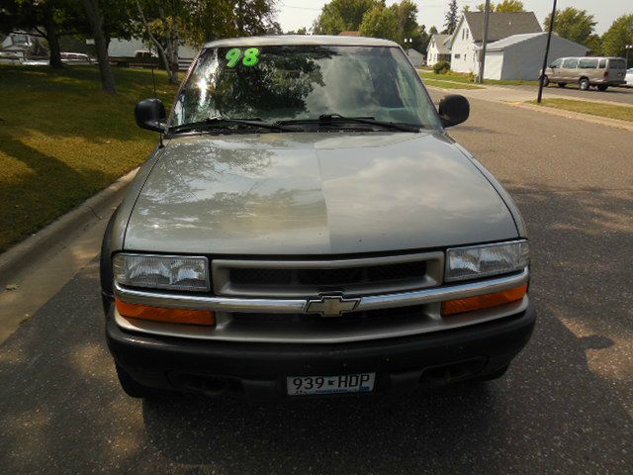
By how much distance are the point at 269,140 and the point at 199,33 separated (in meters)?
23.1

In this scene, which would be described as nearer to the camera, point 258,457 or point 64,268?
point 258,457

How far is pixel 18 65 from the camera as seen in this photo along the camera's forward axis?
25.2 m

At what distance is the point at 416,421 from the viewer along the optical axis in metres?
2.32

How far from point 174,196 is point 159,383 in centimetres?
79

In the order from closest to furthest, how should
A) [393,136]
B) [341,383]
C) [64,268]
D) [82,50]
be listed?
1. [341,383]
2. [393,136]
3. [64,268]
4. [82,50]

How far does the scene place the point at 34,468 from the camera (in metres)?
2.08

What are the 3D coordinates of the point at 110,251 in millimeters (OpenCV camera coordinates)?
(-854, 59, 2008)

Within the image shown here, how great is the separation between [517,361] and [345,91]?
1977mm

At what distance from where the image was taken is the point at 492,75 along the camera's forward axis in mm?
52000

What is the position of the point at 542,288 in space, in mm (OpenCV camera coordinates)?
(1715, 386, 3680)

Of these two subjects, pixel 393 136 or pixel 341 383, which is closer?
pixel 341 383

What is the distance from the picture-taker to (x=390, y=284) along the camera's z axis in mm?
1864

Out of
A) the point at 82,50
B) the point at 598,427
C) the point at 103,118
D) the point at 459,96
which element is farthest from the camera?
the point at 82,50

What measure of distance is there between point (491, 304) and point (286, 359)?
868 millimetres

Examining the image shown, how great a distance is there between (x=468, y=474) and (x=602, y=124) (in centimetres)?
1464

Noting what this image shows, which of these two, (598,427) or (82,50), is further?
(82,50)

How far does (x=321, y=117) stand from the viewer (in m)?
3.04

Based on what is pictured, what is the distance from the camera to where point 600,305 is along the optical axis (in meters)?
3.44

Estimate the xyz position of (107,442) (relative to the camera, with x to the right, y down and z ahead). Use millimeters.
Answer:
(-959, 940, 2223)

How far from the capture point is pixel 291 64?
3342 millimetres

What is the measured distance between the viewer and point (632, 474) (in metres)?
2.01

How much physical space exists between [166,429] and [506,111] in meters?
18.2
